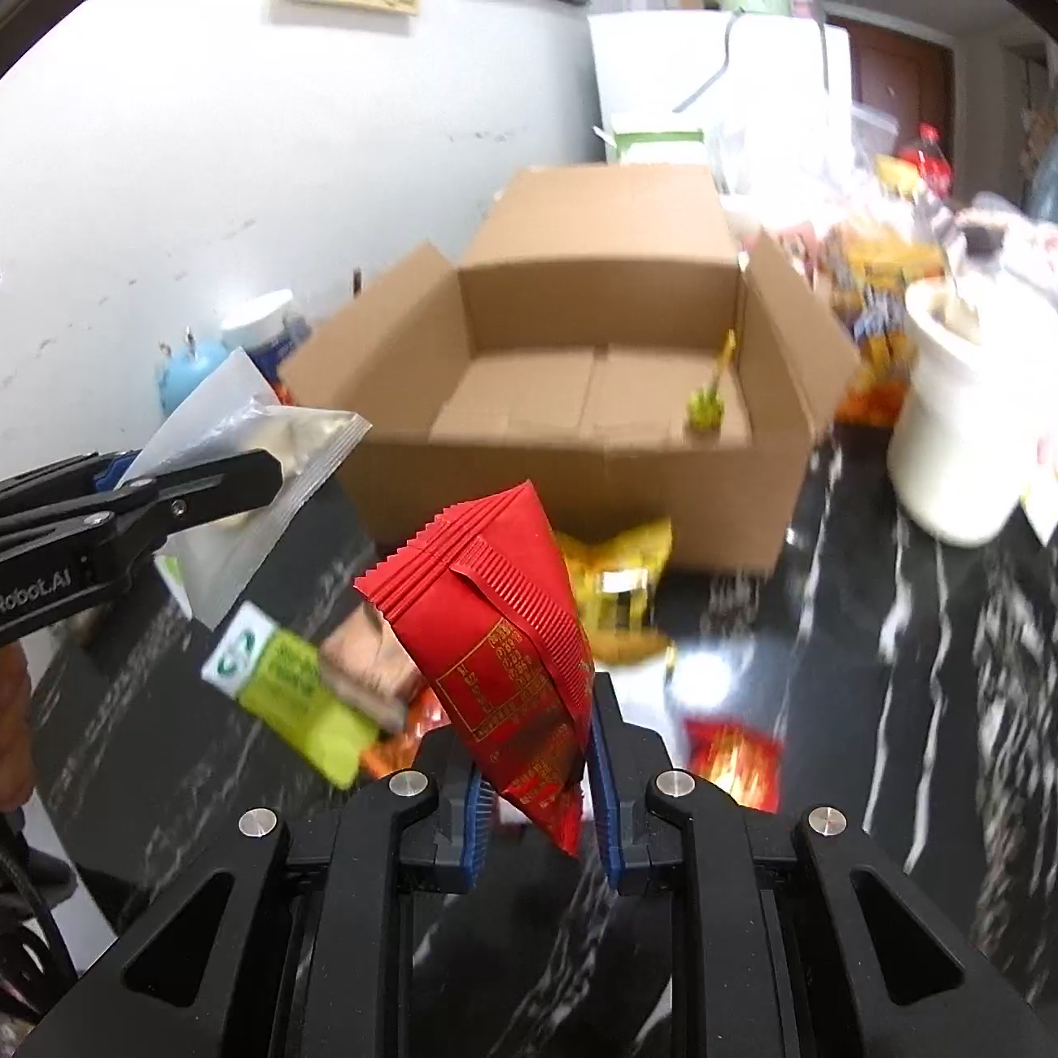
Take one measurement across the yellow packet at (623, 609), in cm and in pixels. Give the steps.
True size ~ 5.4 cm
Endpoints: (614, 537), (631, 662)
Size in pixels = sqrt((631 - 614)**2 + (662 - 537)**2) = 126 px
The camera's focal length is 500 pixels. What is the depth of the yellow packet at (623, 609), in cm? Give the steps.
Distance from the camera = focal length * true size / size in pixels = 500 * 5.4 / 126 = 21.4 cm
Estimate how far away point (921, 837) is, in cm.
14.5
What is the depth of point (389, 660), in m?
0.208
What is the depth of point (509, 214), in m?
0.406
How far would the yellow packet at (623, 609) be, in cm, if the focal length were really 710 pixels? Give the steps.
Distance from the camera = focal length * true size / size in pixels = 710 * 5.4 / 126 = 30.4 cm
